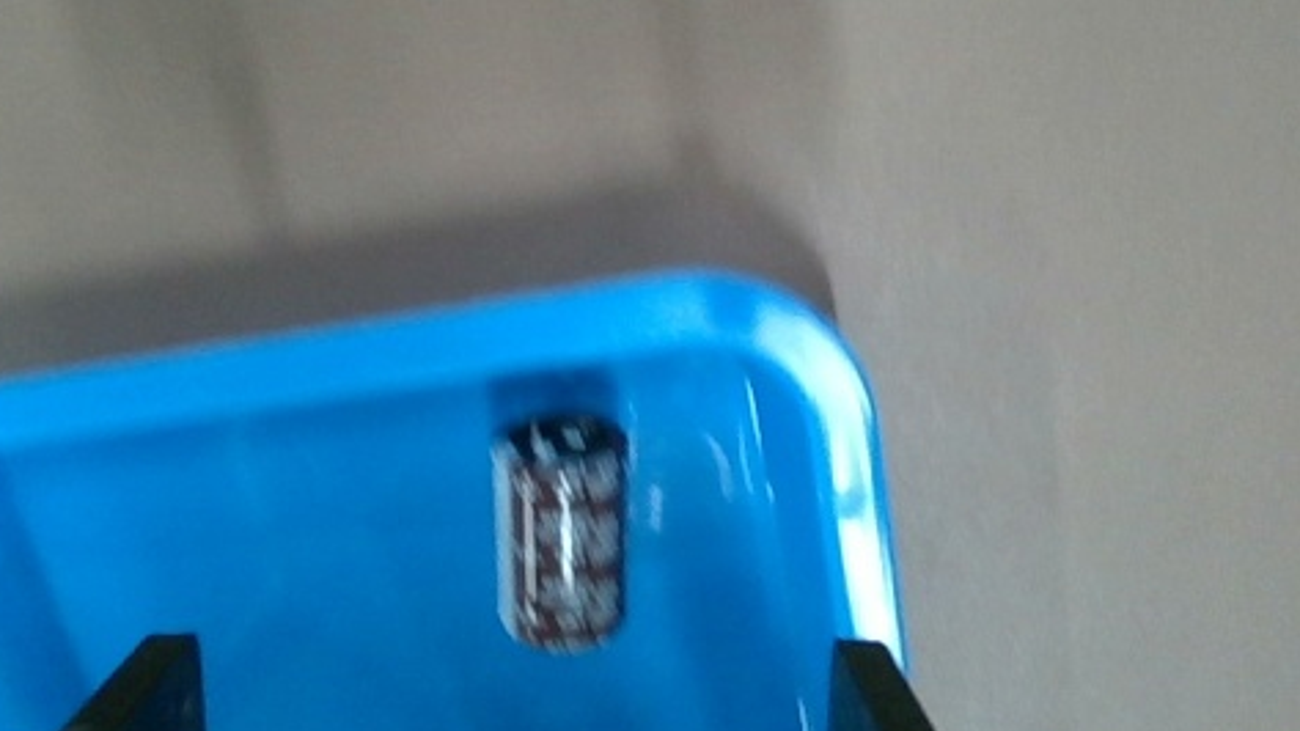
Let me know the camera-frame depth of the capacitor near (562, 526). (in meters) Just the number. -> 0.230
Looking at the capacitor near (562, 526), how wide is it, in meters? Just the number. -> 0.028
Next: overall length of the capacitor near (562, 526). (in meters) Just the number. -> 0.053
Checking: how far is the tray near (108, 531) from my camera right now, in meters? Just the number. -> 0.274
